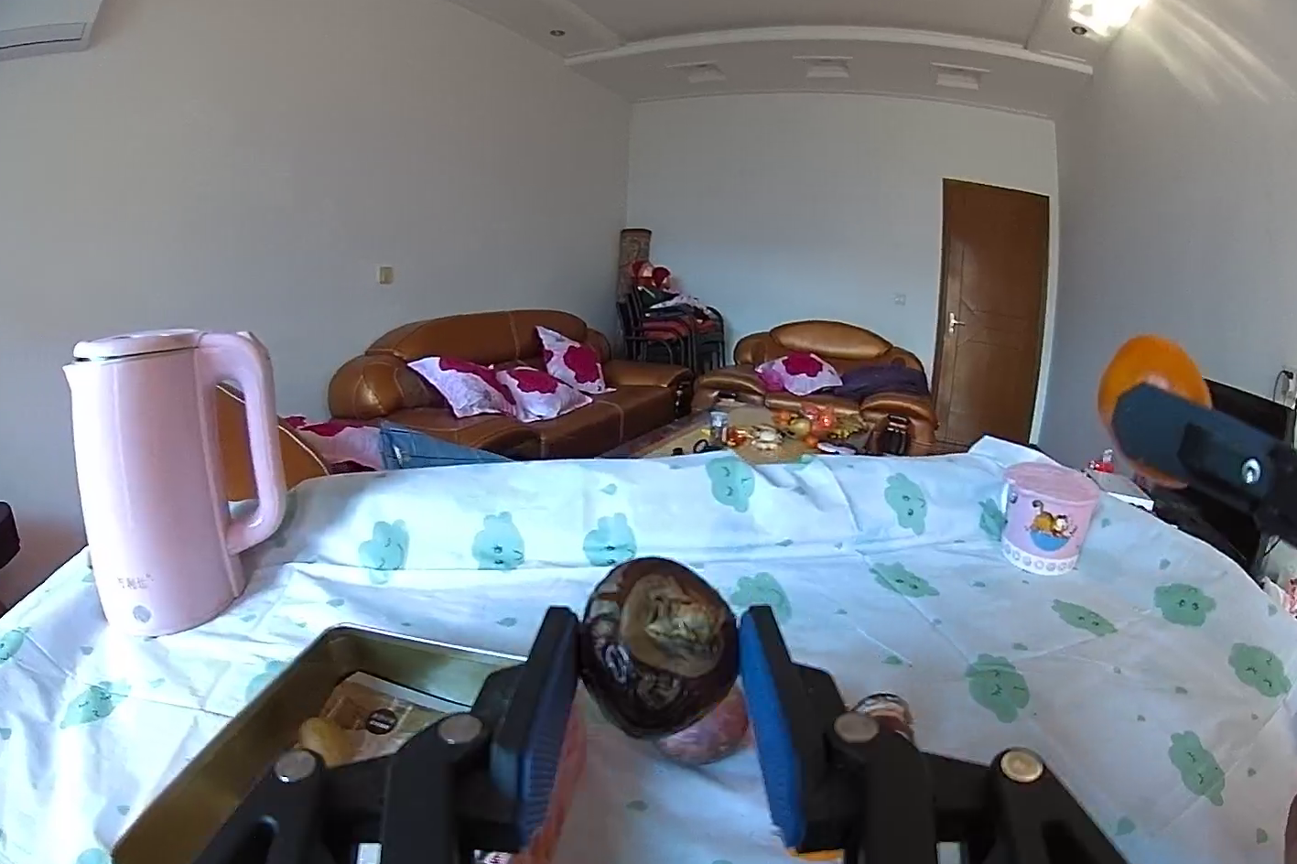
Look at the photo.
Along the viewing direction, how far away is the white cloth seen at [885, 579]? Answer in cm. It's roughly 43.9cm from the lens.
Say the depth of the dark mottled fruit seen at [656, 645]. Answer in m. Close to 0.110m.
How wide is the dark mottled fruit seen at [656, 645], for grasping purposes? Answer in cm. It's about 3.7cm across.
